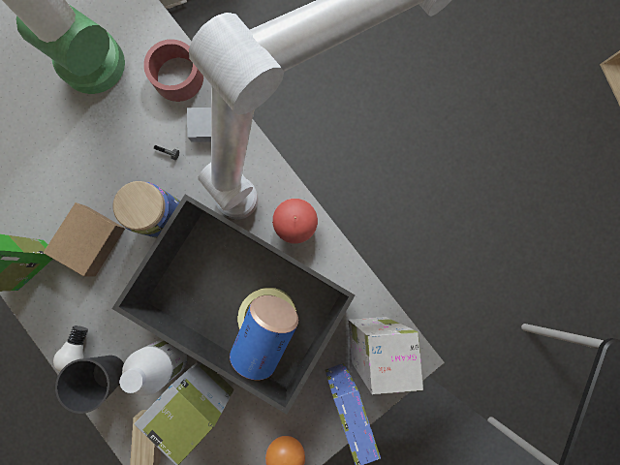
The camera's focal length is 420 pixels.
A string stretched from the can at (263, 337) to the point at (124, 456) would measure 36.6 cm.
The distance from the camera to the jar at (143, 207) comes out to 61.4 cm.
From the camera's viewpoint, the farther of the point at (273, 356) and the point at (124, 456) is the point at (124, 456).
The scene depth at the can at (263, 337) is 58.8 cm.
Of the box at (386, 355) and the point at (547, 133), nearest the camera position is the box at (386, 355).
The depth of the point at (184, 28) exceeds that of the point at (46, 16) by 113.1 cm.
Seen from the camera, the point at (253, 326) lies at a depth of 59.0 cm.
